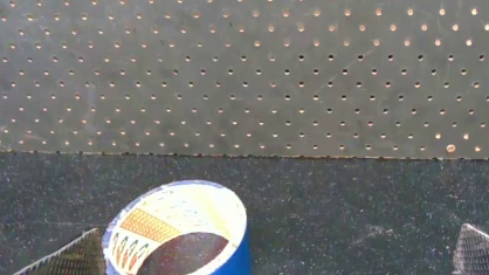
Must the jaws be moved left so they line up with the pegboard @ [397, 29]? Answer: Nope
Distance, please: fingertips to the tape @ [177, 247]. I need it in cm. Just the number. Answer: 22.1
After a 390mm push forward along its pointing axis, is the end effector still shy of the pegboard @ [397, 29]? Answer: Nope
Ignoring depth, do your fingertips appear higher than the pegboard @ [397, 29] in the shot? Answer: Nope
